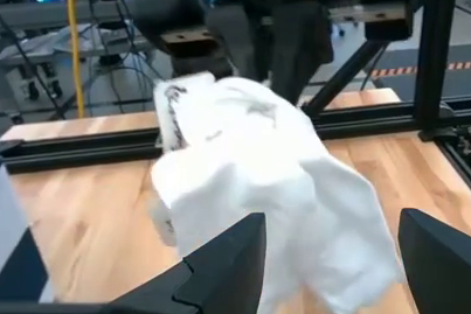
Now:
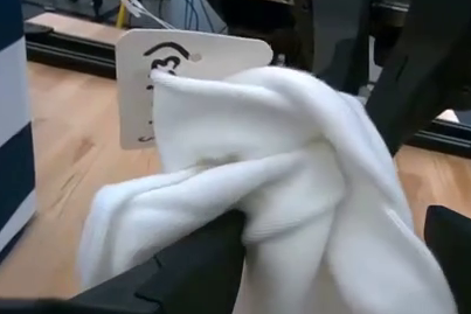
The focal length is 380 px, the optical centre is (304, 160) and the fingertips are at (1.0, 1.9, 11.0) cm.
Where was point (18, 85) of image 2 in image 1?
[9, 202]
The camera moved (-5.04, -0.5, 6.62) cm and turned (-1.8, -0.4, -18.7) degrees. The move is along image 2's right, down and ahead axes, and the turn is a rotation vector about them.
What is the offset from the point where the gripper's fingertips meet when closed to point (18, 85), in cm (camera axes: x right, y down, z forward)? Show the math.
Same point in image 1: (9, 202)
Lens distortion: small
Corrected for the turn = (9, 202) rotated by (1.8, 0.4, 18.7) degrees = (17, 94)
Shift in y = 94 - 85 = 9 px, too small to triangulate
Depth by eye: about 25.7 cm
Right of the camera: about -19.7 cm
Down from the camera: about -5.2 cm
Offset = (right, down, depth) - fingertips = (-19.7, -5.2, 25.7) - (1.0, 1.9, 11.0) = (-20.7, -7.1, 14.7) cm
Between the fingers? no
